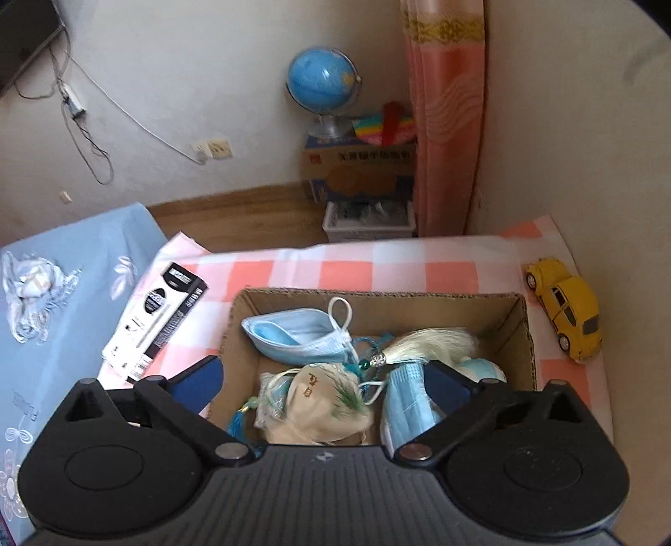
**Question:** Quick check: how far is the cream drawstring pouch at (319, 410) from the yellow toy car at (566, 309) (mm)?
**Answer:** About 238mm.

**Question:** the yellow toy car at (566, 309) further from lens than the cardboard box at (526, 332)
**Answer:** Yep.

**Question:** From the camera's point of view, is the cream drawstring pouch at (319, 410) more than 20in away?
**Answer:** Nope.

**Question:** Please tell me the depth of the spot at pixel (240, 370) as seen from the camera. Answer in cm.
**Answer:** About 24cm.

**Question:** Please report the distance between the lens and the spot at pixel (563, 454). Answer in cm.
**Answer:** About 5cm.

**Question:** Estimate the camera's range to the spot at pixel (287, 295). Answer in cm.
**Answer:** About 25cm.

